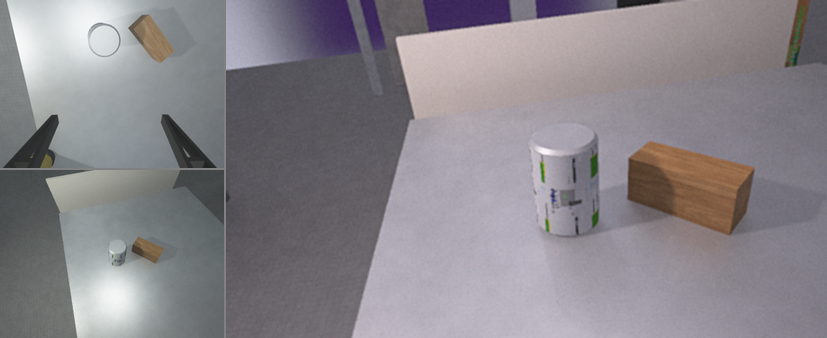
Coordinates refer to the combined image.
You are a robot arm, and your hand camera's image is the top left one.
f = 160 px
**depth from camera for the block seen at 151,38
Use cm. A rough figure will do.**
43 centimetres, roughly.

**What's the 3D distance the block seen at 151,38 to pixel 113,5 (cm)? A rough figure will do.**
Around 14 centimetres.

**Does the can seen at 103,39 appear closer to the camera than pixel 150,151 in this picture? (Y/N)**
Y

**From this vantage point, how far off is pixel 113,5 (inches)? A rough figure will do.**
17 inches, roughly.

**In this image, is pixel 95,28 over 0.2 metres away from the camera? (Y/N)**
Y

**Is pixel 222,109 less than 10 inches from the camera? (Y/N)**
N

